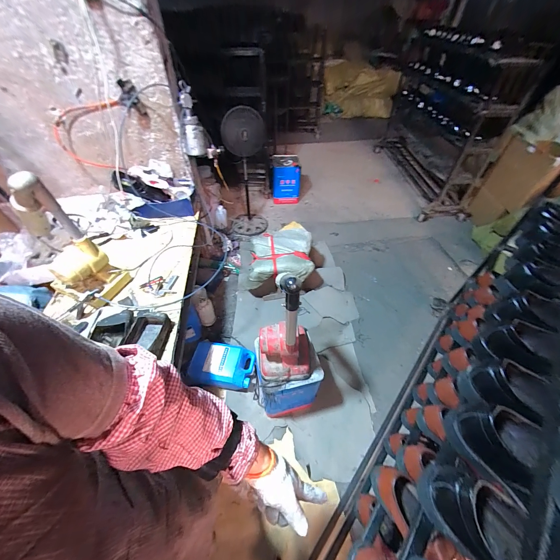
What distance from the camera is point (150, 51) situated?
3.108ft

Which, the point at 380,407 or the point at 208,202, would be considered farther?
the point at 208,202

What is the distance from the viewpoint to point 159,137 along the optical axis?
117.9 centimetres

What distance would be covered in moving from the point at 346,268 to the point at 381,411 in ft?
2.955

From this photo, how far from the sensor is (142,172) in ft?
3.858

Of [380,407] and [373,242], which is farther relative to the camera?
[373,242]

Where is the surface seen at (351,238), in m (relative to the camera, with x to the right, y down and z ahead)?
(0.549, -0.320, 1.906)

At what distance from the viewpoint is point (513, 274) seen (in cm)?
60.3

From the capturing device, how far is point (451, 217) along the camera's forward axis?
1.961 meters

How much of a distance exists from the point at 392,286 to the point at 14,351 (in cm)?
175.0

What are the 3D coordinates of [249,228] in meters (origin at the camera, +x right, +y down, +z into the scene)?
(-0.239, -0.401, 1.922)

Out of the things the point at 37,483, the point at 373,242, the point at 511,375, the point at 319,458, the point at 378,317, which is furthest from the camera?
the point at 373,242

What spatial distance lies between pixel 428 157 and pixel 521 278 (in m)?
1.935

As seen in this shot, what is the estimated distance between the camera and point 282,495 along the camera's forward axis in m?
0.368

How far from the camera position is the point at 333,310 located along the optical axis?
1.514 m

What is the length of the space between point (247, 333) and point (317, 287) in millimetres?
529

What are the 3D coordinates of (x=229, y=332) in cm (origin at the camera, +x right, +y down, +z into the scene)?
(-28.6, 30.0, 141.5)

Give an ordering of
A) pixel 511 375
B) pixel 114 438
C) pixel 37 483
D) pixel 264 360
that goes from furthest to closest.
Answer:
pixel 264 360 > pixel 511 375 > pixel 114 438 > pixel 37 483

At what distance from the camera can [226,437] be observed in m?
0.342

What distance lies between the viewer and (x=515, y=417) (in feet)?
1.220

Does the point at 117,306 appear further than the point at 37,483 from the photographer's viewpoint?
Yes

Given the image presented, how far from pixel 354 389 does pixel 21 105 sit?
1.931 m

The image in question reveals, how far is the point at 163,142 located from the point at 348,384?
1.482m
